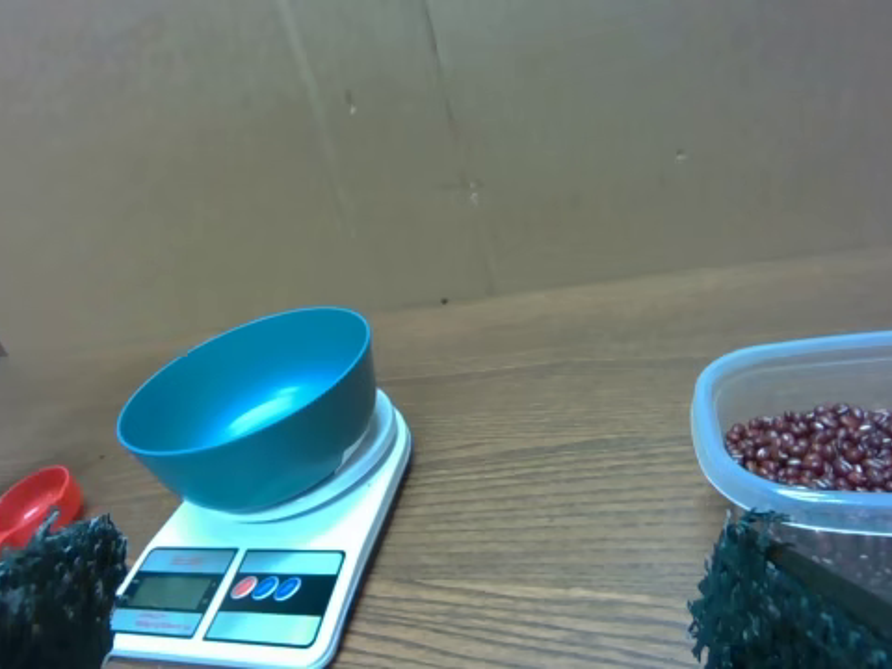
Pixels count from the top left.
1. What about the blue bowl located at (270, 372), within 950 mm of the jaw tips? Return a boolean.
true
2. To point the jaws dead-on at the white scale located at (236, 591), how much should they move horizontally and vertically in the gripper's own frame? (Unit: mm) No need to be exact. Digits only. Use signs: + is right and up.
(-103, -199)
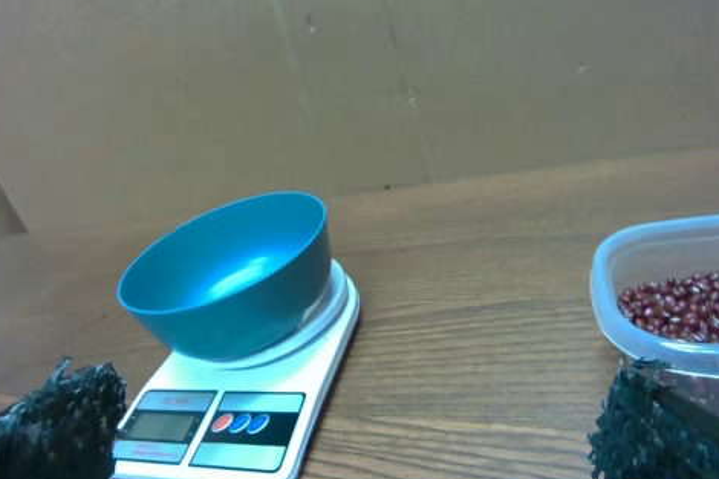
3. What about the white scale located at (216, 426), within 600 mm of the jaw tips? Return a boolean.
true
